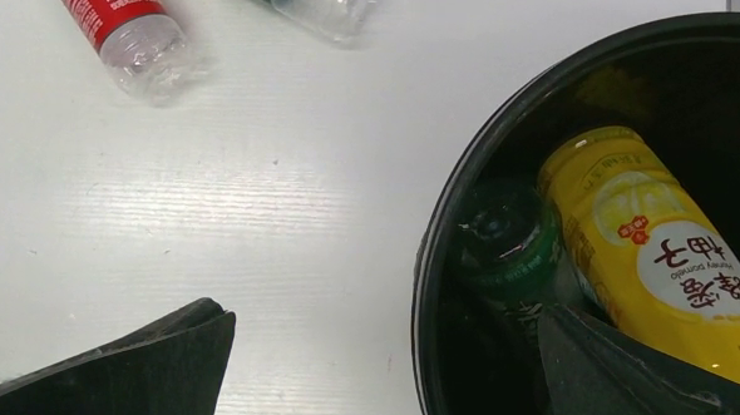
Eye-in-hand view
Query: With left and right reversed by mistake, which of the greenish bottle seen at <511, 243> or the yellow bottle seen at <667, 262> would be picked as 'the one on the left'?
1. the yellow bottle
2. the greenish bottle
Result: 1. the yellow bottle
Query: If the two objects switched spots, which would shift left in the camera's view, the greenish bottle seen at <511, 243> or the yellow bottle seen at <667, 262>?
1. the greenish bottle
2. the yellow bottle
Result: 2. the yellow bottle
